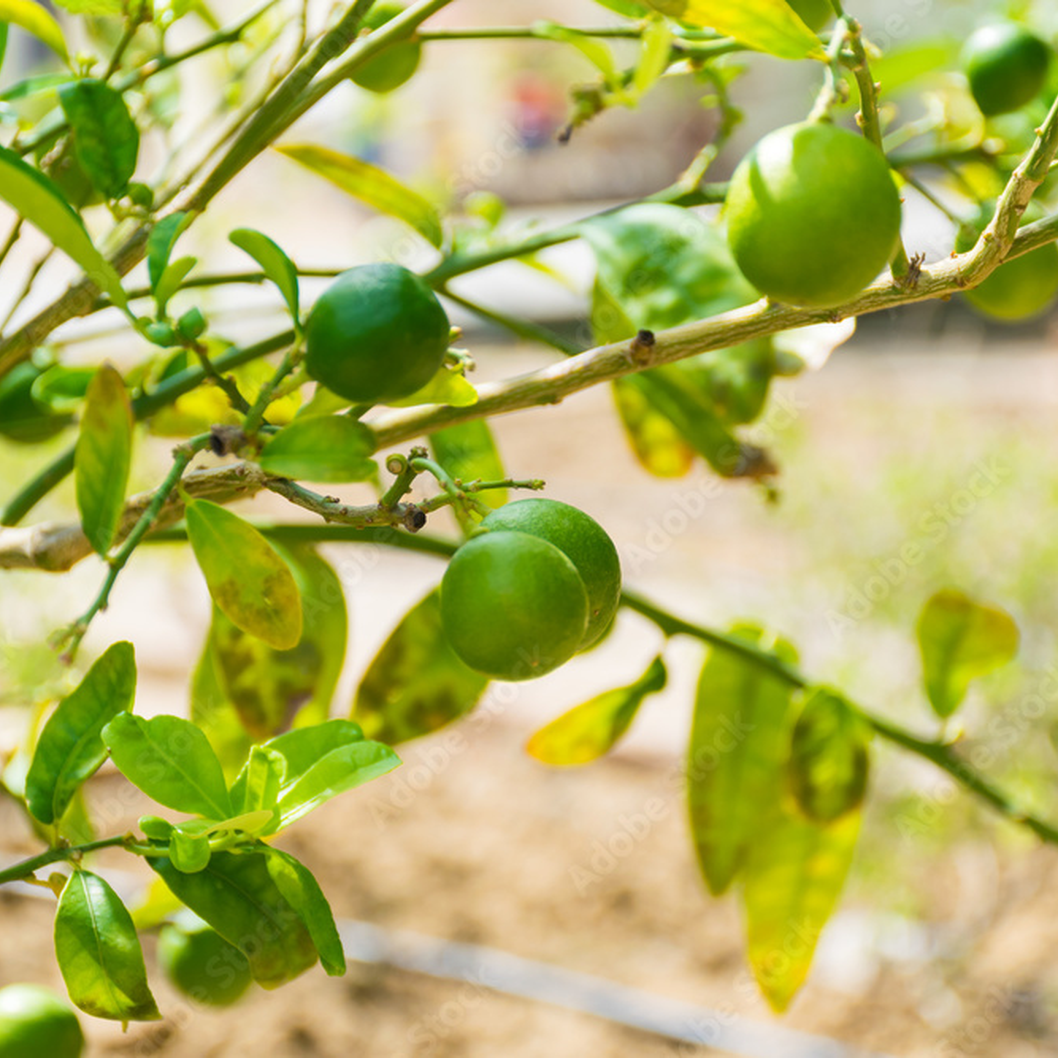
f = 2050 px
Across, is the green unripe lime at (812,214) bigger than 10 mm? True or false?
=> true
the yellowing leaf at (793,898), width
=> 24 mm
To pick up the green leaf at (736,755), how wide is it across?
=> 25 mm
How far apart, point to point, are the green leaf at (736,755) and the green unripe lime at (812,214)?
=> 201 mm
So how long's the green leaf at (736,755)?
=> 69 mm
